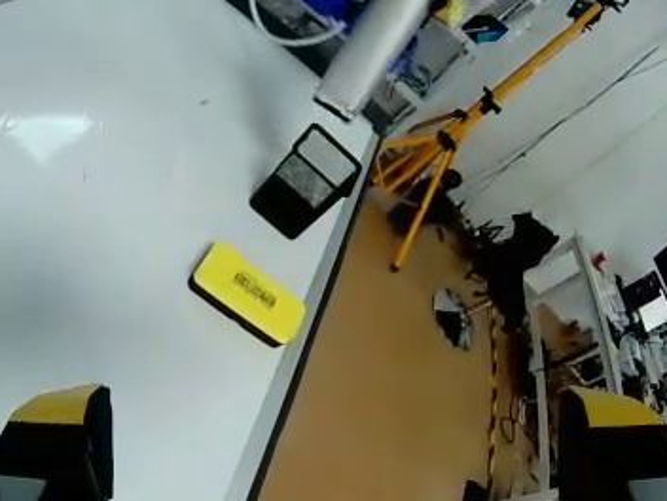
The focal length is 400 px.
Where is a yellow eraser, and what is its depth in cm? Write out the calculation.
Location: (226, 279)
Endpoints: (201, 260), (296, 332)
Size in the image = sqrt((296 - 201)^2 + (332 - 260)^2) = 119 px
Actual size ≈ 11.1 cm
Depth = focal length * actual size / size in the image = 400 * 11.1 / 119 = 37.3 cm
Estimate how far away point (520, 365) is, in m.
2.342
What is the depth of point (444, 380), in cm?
177.6
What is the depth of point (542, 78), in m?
2.173
